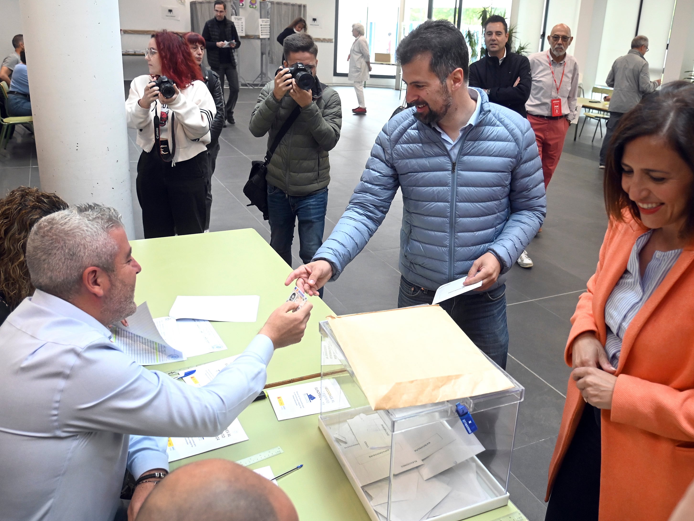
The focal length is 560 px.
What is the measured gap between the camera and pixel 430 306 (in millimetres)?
1515

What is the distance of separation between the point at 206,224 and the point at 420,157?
2146mm

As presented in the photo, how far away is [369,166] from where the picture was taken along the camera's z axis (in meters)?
2.05

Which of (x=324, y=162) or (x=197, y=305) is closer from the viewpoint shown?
(x=197, y=305)

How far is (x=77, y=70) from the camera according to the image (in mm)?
3142

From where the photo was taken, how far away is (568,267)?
4.62 metres

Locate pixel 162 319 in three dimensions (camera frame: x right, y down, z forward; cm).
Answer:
(-68, 22, 206)

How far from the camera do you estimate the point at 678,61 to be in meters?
9.38

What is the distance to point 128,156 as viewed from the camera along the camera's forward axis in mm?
3788

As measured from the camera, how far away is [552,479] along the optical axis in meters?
1.54

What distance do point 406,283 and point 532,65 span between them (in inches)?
149

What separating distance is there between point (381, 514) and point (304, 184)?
2.17m

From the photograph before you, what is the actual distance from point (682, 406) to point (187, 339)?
1.46 metres

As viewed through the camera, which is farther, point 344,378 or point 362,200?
point 362,200

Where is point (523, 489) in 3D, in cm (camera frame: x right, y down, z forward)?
(71, 93, 230)

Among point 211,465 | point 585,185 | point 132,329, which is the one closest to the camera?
point 211,465

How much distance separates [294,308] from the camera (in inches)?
61.7

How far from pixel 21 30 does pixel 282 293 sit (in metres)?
13.3

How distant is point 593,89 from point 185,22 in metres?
9.38

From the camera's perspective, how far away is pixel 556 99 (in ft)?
15.5

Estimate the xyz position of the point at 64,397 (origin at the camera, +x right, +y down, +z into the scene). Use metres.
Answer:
(-0.55, 0.27, 1.09)

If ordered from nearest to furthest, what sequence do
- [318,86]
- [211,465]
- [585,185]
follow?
[211,465] → [318,86] → [585,185]

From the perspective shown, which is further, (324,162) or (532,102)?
(532,102)
